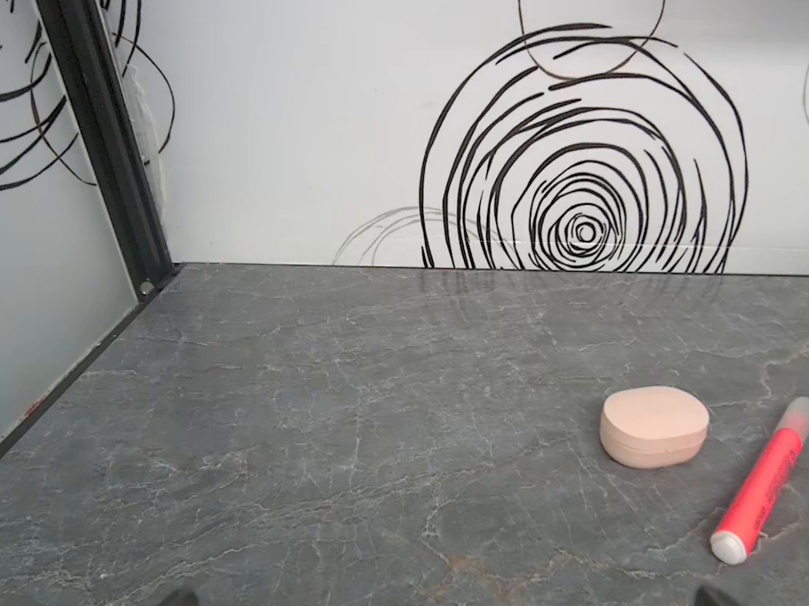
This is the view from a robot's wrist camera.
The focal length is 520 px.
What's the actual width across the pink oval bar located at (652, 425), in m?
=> 0.058 m
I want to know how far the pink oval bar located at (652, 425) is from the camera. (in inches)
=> 11.1 in
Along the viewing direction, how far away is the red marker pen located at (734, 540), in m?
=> 0.239 m
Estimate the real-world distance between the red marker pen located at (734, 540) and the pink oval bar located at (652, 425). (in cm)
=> 6.3 cm
